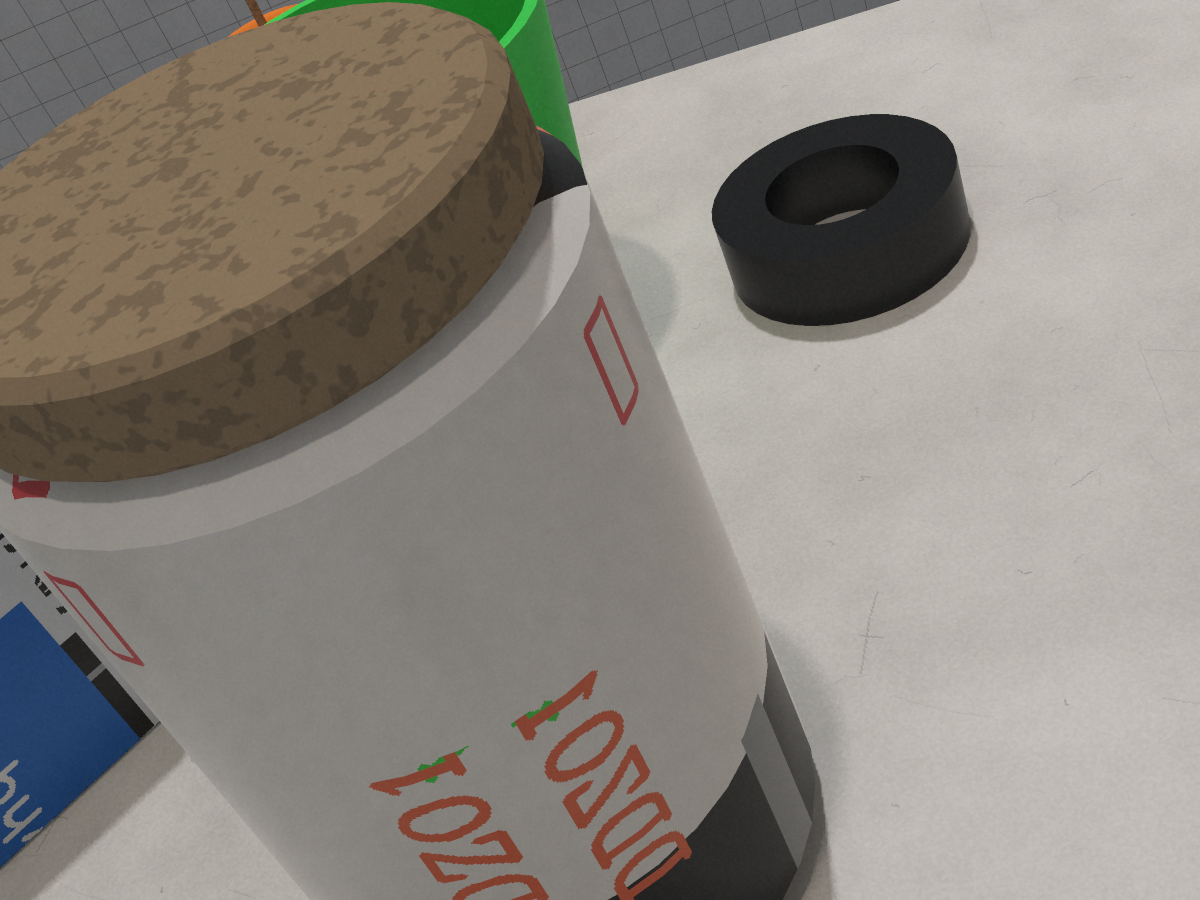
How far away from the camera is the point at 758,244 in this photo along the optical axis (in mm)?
341

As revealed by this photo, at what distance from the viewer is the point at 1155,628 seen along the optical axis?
9.92 inches

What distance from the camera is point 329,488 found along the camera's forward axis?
0.503 ft

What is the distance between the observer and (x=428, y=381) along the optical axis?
0.156 m

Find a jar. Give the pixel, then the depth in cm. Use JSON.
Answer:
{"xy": [386, 477], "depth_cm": 15.5}

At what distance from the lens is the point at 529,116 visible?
0.571ft

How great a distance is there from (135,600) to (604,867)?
75 mm

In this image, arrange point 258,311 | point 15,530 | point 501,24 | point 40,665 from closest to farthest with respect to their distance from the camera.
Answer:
point 258,311 → point 15,530 → point 40,665 → point 501,24

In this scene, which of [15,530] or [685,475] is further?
[685,475]

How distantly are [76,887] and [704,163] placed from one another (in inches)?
9.63

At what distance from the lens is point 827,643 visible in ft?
0.896

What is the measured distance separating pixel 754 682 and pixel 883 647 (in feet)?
0.192

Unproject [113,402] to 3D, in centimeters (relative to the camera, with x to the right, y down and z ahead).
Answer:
(-4.8, -0.5, 14.7)

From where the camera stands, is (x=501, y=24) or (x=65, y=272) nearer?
(x=65, y=272)

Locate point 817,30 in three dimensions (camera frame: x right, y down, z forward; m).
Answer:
(0.066, -0.127, 0.449)

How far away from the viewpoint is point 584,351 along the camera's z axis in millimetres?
170

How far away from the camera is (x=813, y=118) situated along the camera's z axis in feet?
1.351

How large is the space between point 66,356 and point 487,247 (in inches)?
1.75
